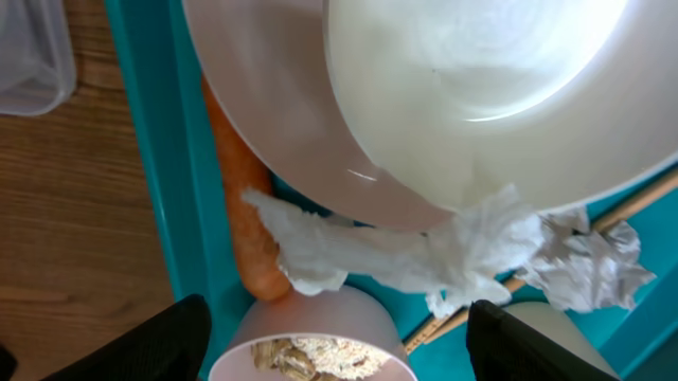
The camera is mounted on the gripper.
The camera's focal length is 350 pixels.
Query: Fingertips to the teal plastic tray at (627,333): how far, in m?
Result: 0.242 metres.
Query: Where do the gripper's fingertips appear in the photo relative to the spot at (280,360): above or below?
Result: Above.
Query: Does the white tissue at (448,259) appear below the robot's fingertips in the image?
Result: No.
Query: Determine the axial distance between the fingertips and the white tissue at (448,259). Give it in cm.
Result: 2.3 centimetres.
